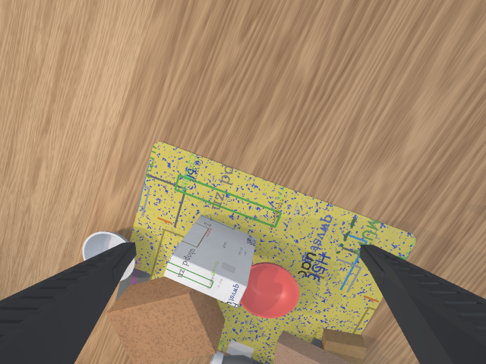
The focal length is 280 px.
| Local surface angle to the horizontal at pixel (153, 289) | 90° |
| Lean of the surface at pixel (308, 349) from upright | 0° |
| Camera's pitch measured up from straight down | 17° |
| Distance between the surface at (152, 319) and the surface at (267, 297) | 15.6 cm |
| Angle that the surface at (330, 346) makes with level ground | 1° |
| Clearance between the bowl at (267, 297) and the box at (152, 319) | 4.3 cm |
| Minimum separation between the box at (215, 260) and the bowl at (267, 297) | 0.5 cm |
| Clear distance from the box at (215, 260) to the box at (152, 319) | 4.8 cm |
